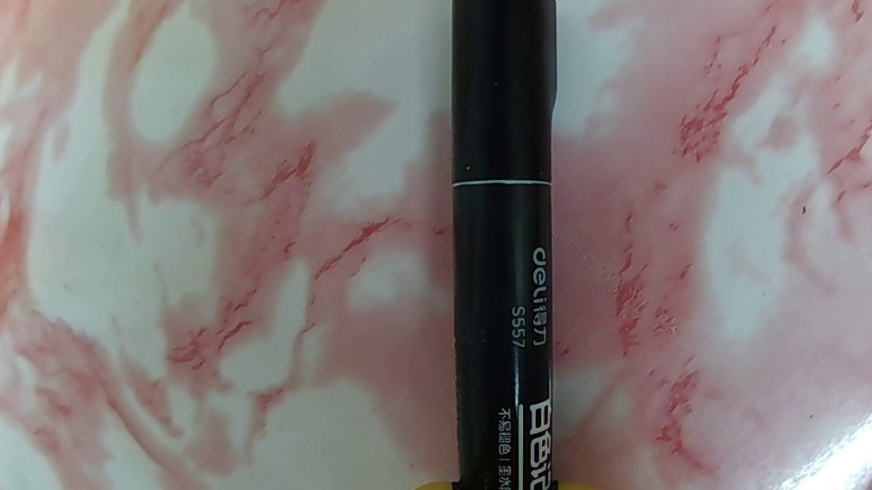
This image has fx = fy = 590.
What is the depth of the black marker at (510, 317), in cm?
8.5
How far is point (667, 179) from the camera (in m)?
0.09
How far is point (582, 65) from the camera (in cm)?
9.3
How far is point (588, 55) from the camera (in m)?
0.09
